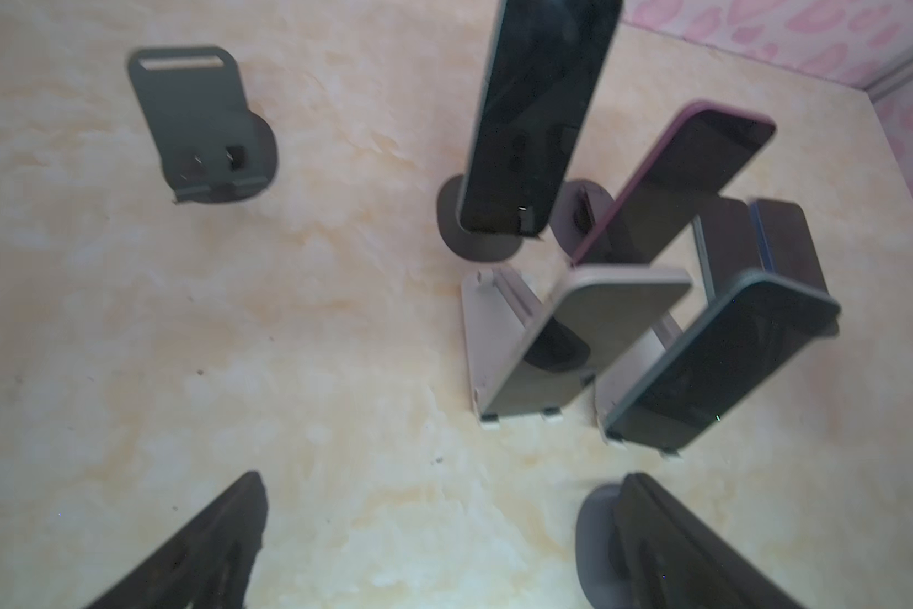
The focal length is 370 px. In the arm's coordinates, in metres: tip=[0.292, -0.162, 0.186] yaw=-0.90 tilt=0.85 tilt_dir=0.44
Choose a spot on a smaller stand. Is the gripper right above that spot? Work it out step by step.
Smaller stand: at (475, 247)
Where the gripper would land: (371, 456)
Gap right in the image ≈ 0.079 m
Gap up in the image ≈ 0.154 m
Image right, in the arm's axes = (cos(yaw), sin(yaw)) = (cos(-0.90), sin(-0.90)) = (0.622, -0.783)
Image up, in the arm's axes = (-sin(yaw), cos(yaw)) = (0.783, 0.622)
Move = gap right * image right + gap up * image up = 0.079 * (0.622, -0.783) + 0.154 * (0.783, 0.622) = (0.170, 0.034) m
New position = tip + move = (0.292, -0.162) + (0.170, 0.034) = (0.462, -0.128) m
Distance to move = sqrt(0.170^2 + 0.034^2) = 0.173 m
Lined up (within 0.02 m)? 0.173 >= 0.02, so no
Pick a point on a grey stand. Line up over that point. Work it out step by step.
Grey stand: at (582, 203)
Where the gripper would land: (371, 456)
Gap right in the image ≈ 0.189 m
Gap up in the image ≈ 0.209 m
Image right, in the arm's axes = (cos(yaw), sin(yaw)) = (cos(-0.90), sin(-0.90)) = (0.622, -0.783)
Image up, in the arm's axes = (-sin(yaw), cos(yaw)) = (0.783, 0.622)
Move = gap right * image right + gap up * image up = 0.189 * (0.622, -0.783) + 0.209 * (0.783, 0.622) = (0.281, -0.018) m
New position = tip + move = (0.292, -0.162) + (0.281, -0.018) = (0.573, -0.180) m
Distance to move = sqrt(0.281^2 + (-0.018)^2) = 0.282 m
Lined up already (within 0.02 m)? 0.282 >= 0.02, so no
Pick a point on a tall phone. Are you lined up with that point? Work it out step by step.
Tall phone: at (560, 12)
Where the gripper would land: (371, 456)
Gap right in the image ≈ 0.073 m
Gap up in the image ≈ 0.214 m
Image right, in the arm's axes = (cos(yaw), sin(yaw)) = (cos(-0.90), sin(-0.90)) = (0.622, -0.783)
Image up, in the arm's axes = (-sin(yaw), cos(yaw)) = (0.783, 0.622)
Move = gap right * image right + gap up * image up = 0.073 * (0.622, -0.783) + 0.214 * (0.783, 0.622) = (0.213, 0.076) m
New position = tip + move = (0.292, -0.162) + (0.213, 0.076) = (0.505, -0.086) m
Distance to move = sqrt(0.213^2 + 0.076^2) = 0.226 m
Lined up (within 0.02 m)? 0.226 >= 0.02, so no
